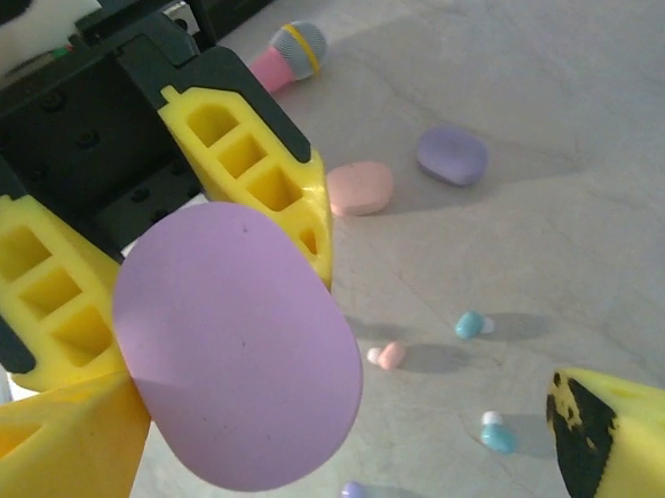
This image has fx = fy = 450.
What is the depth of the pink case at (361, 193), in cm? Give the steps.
Real span ≈ 4.3 cm
Edges: (357, 163), (365, 214)
Apparent span = √((365 − 357)² + (214 − 163)²) = 52 px
Depth = focal length × real span / apparent span = 450 × 4.3 / 52 = 37.2 cm
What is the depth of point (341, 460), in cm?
30.8
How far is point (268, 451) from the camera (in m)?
0.082
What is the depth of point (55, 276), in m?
0.098
